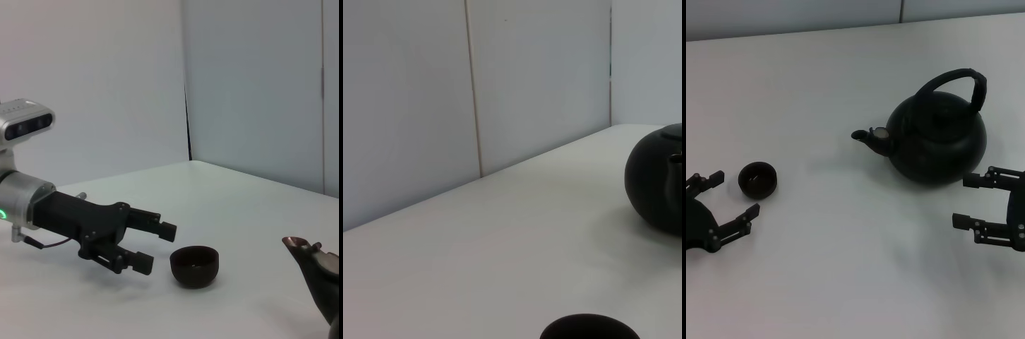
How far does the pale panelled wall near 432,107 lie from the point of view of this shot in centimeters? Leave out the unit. 53.0
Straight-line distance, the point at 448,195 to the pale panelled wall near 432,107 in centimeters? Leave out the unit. 11.3
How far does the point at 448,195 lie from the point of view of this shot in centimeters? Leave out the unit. 55.0
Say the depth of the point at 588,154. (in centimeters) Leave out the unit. 68.8
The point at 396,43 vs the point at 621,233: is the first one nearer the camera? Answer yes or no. No
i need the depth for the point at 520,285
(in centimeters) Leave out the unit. 32.9
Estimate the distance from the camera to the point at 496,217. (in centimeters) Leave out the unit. 46.3
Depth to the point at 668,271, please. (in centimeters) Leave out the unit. 33.1
